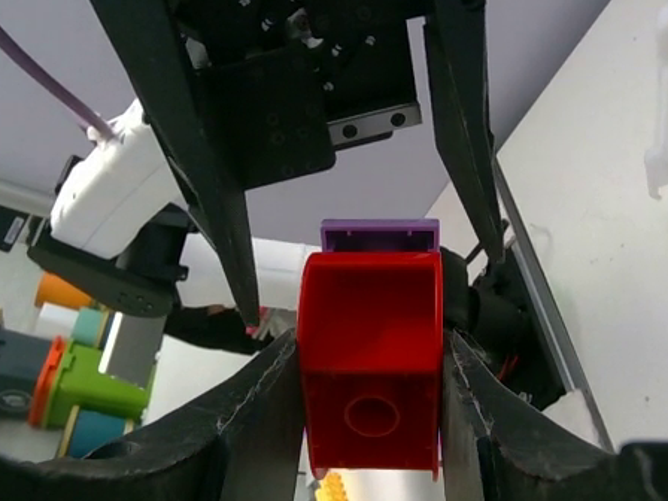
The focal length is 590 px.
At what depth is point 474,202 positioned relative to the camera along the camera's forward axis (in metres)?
0.183

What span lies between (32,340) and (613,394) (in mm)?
2528

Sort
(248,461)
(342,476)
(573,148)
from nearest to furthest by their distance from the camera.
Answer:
1. (248,461)
2. (573,148)
3. (342,476)

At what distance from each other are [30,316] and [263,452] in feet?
9.761

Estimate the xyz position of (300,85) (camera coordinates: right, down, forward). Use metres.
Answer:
(-0.011, -0.058, 0.211)

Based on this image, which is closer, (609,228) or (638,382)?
(638,382)

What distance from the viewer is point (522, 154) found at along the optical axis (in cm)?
69.0

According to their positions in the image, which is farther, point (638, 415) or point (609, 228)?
point (609, 228)

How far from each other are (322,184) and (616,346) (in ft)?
1.584

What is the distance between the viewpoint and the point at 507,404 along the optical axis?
9.0 cm

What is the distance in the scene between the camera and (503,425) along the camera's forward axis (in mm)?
82

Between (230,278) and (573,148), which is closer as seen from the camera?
(230,278)

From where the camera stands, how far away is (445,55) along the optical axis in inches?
6.99

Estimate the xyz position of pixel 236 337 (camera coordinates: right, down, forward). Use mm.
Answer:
(-97, 88, 602)

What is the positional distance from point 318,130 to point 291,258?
0.309 metres

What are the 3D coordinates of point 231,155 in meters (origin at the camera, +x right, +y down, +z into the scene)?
(-0.036, -0.034, 0.215)

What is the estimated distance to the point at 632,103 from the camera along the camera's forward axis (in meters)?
0.534

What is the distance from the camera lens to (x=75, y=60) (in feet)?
2.359

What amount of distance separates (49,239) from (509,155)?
20.23 inches

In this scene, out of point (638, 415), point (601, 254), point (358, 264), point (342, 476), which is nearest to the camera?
point (358, 264)

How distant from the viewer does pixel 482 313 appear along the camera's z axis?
0.553 metres

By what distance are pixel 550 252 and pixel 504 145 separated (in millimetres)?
206

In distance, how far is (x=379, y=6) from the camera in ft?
0.652
